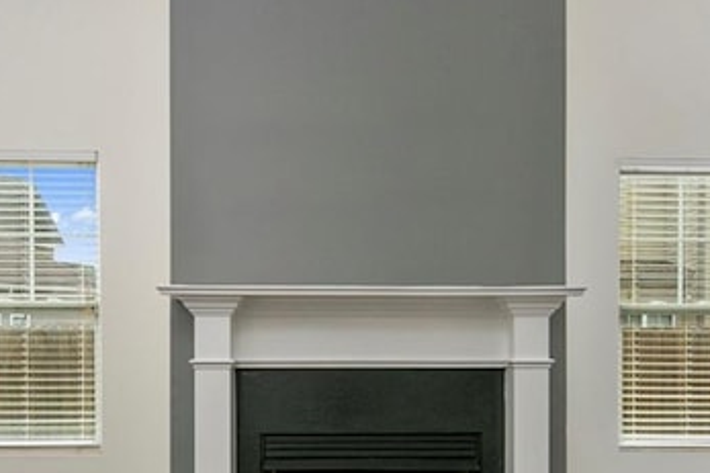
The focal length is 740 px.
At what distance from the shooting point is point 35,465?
3.76 metres

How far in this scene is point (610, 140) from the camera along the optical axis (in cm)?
400

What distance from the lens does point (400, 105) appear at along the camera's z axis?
3.21 m

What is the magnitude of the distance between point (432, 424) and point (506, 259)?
2.55 feet

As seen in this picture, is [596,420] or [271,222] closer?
[271,222]

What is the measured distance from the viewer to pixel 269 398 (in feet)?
10.1

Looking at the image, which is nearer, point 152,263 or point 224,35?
point 224,35

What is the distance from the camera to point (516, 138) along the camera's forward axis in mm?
3208

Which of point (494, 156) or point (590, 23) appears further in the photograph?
point (590, 23)

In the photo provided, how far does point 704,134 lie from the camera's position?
4016mm

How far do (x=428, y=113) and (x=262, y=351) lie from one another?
4.06 feet

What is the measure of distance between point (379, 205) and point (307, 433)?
1.02 metres

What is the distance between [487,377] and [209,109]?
1651mm

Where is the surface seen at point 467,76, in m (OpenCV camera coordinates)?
(0.48, -0.68, 3.22)

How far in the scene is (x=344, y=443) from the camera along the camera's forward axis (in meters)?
3.08

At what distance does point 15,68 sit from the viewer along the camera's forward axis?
391cm

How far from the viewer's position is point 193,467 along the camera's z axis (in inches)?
119

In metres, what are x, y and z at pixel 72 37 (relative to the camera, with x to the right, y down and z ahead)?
(-1.48, -1.03, 3.92)

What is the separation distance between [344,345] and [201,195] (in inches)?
34.6

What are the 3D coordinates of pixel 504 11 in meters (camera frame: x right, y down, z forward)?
(0.64, -0.96, 3.25)

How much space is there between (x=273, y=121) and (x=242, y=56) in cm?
31
